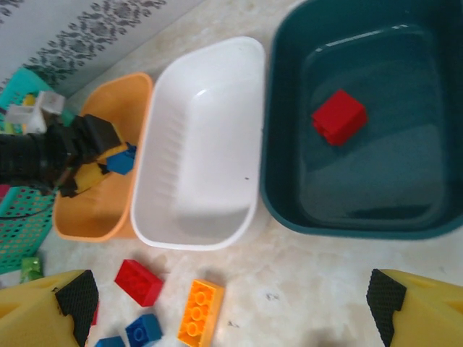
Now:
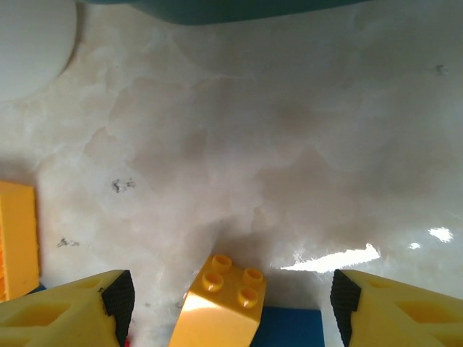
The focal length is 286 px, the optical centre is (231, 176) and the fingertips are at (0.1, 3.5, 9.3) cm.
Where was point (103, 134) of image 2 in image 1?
[267, 268]
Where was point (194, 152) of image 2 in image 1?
[314, 286]
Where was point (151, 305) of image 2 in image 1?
out of view
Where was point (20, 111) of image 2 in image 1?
[227, 249]
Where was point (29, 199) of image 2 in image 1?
[221, 294]
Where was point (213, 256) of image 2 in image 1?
out of view
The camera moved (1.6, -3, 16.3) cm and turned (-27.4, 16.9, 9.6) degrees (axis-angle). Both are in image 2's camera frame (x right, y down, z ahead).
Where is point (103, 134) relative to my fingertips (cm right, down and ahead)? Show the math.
Match in image 1: (267, 268)
Lens distortion: small
Without the rotation = (267, 268) rotated by (27.4, -16.9, -9.6) degrees = (184, 128)
Parallax in x = 184 - 103 = 81 px
Pixels from centre = 184 - 231 = -47 px
Depth = (focal length * move right - pixels from centre * move ahead) / parallax = (286 * 1.6 - (-47) * 16.3) / 81 = (457.6 - (-766.1)) / 81 = 1223.7 / 81 = 15.1 cm
Right of the camera = (x - centre x) * depth / focal length = (103 - 231) * 15.1 / 286 = -6.8 cm
Down from the camera = (y - centre y) * depth / focal length = (134 - 176) * 15.1 / 286 = -2.2 cm
From the fingertips = (right, down, depth) - fingertips = (-6.8, -2.2, 15.1) - (0.1, 3.5, 9.3) = (-6.9, -5.7, 5.8) cm
If I closed now, would that point be between the fingertips? no
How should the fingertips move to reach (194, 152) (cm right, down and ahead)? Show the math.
Match in image 1: (314, 286)
Lens distortion: small
Without the rotation = (314, 286) rotated by (27.4, -16.9, -9.6) degrees = (229, 135)
Parallax in x = 229 - 194 = 35 px
Pixels from centre = 229 - 231 = -2 px
Depth = (focal length * move right - pixels from centre * move ahead) / parallax = (286 * 1.6 - (-2) * 16.3) / 35 = (457.6 - (-32.6)) / 35 = 490.2 / 35 = 14.0 cm
Right of the camera = (x - centre x) * depth / focal length = (194 - 231) * 14.0 / 286 = -1.8 cm
Down from the camera = (y - centre y) * depth / focal length = (152 - 176) * 14.0 / 286 = -1.2 cm
From the fingertips = (right, down, depth) - fingertips = (-1.8, -1.2, 14.0) - (0.1, 3.5, 9.3) = (-1.9, -4.7, 4.7) cm
If I closed now, would that point be between the fingertips? no
